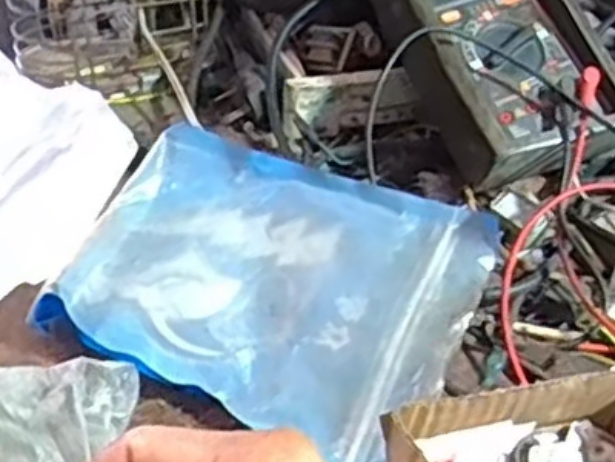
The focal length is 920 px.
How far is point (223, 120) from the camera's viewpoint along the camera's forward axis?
0.628 metres

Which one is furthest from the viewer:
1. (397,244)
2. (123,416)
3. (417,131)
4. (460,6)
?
(417,131)

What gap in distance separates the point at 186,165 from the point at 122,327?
0.106m

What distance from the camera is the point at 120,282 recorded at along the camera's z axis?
1.548 ft

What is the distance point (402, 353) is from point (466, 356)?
61mm

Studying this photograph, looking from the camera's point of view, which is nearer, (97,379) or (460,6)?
(97,379)

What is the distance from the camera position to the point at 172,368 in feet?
1.430

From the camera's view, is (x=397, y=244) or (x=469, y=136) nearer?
(x=397, y=244)

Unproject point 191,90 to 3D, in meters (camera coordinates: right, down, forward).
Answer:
(-0.080, -0.097, 0.631)

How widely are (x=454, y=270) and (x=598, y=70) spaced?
0.611ft

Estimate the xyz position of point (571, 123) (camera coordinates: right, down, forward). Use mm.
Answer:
(157, -64, 545)

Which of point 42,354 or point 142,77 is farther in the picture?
point 142,77

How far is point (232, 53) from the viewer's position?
2.214 ft

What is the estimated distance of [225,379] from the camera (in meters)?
0.441

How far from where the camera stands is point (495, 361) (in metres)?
0.469

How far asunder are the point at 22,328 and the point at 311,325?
143 mm

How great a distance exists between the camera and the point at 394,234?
478 millimetres

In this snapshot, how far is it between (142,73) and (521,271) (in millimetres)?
310

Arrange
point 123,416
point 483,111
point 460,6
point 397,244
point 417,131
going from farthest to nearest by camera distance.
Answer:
point 417,131 > point 460,6 > point 483,111 > point 397,244 > point 123,416

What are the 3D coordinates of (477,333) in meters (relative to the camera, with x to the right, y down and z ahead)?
(0.089, 0.053, 0.486)

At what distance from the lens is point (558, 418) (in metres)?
0.373

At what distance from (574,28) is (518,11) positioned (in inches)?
1.44

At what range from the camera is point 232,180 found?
0.516m
